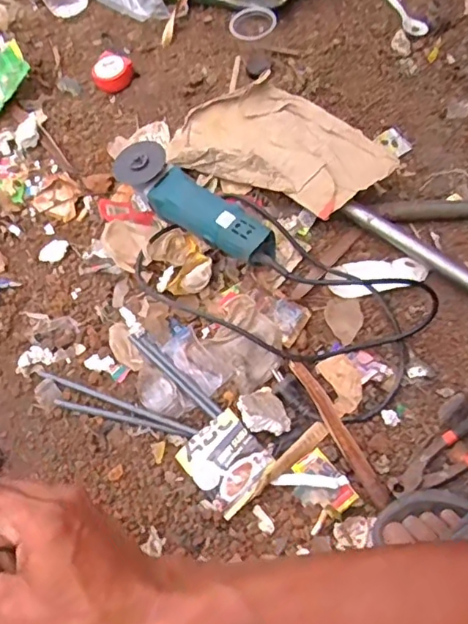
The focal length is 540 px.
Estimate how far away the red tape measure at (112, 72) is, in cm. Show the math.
Endpoints: (111, 51), (111, 94)
Real size: about 7.2 cm
Apparent size = 94 - 51 = 43 px
Distance from the camera = focal length * real size / apparent size = 540 * 7.2 / 43 = 90.4 cm
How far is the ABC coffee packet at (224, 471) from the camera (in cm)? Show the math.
Endpoints: (197, 432), (254, 496)
Real size: about 9.7 cm
Apparent size = sqrt((254 - 197)^2 + (496 - 432)^2) = 86 px
Distance from the camera = focal length * real size / apparent size = 540 * 9.7 / 86 = 60.9 cm
